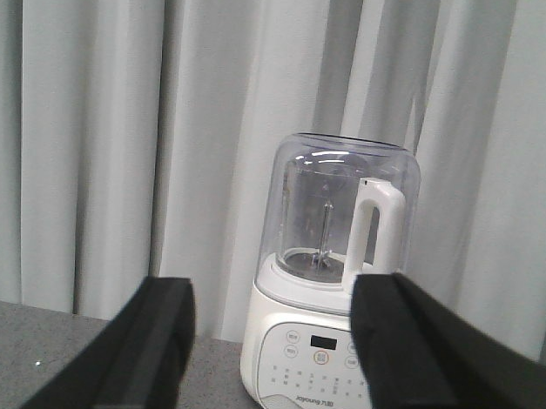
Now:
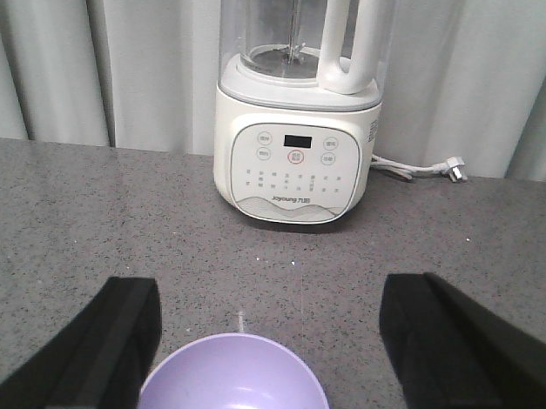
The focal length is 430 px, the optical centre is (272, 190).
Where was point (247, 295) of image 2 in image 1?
out of view
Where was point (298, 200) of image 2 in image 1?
[321, 403]
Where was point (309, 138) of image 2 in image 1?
[335, 341]
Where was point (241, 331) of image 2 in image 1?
out of view
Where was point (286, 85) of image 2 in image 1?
[314, 288]
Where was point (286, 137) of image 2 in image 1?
[313, 337]
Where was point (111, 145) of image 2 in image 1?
hidden
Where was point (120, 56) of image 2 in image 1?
[171, 247]
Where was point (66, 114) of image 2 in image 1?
[113, 293]
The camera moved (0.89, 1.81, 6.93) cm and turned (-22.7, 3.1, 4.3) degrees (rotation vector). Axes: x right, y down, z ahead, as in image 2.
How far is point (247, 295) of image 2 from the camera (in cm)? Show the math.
Match in image 1: out of view, so can't triangulate
Depth by eye ≈ 45.3 cm
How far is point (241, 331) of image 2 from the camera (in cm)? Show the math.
Match in image 1: out of view, so can't triangulate
Depth by eye ≈ 41.5 cm
